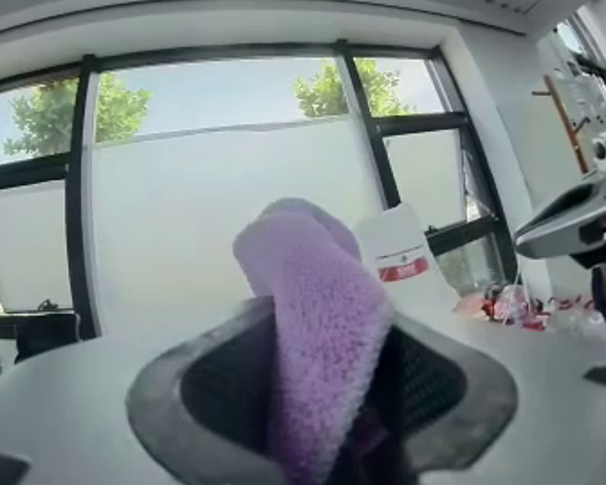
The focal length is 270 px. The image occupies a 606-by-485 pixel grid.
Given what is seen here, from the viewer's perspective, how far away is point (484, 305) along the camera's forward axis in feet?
5.508

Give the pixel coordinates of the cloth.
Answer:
(316,347)

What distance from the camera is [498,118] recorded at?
150.1 centimetres

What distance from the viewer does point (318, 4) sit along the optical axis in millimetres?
1222

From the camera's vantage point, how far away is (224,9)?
1091 mm

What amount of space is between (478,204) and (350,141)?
115.4cm

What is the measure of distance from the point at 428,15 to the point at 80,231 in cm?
266.3

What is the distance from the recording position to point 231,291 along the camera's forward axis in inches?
56.59

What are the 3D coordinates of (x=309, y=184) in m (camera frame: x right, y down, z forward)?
(0.036, -0.328, 1.543)

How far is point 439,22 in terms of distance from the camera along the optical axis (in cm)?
147.1

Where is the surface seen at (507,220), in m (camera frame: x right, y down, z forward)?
(1.486, -0.074, 1.718)

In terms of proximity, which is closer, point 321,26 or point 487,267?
point 321,26

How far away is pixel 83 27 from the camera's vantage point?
0.925 m

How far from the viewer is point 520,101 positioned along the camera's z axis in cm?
157.9

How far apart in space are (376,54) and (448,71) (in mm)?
658

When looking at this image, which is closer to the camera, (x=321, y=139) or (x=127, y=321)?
(x=127, y=321)

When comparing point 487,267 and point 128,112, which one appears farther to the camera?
point 487,267

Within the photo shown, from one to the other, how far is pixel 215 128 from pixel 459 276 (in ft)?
6.304
